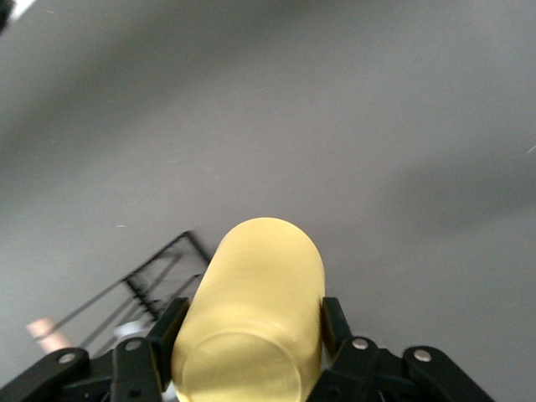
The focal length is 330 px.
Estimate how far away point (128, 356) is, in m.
0.107
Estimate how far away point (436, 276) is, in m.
0.364
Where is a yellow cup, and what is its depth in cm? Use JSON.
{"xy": [248, 343], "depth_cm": 11.3}
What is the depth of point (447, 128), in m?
0.326
